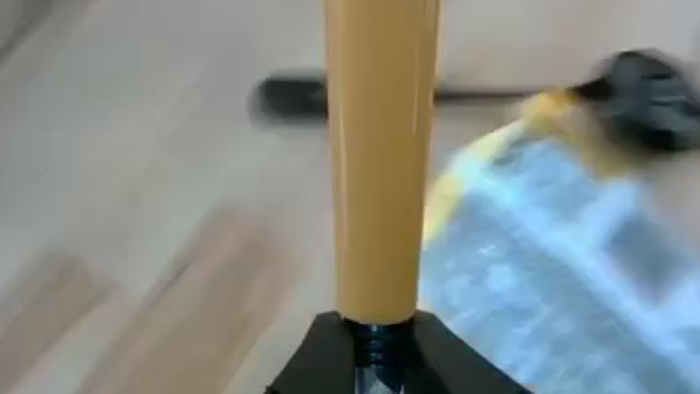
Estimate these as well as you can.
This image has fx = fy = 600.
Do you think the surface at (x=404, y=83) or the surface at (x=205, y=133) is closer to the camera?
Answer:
the surface at (x=404, y=83)
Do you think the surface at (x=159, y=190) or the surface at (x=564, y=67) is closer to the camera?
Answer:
the surface at (x=159, y=190)
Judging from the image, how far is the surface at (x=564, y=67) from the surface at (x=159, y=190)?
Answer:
approx. 0.181 m
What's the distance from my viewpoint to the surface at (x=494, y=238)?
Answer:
approx. 0.206 m
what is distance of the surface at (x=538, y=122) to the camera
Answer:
approx. 0.231 m
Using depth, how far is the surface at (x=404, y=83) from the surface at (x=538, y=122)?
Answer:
approx. 0.158 m
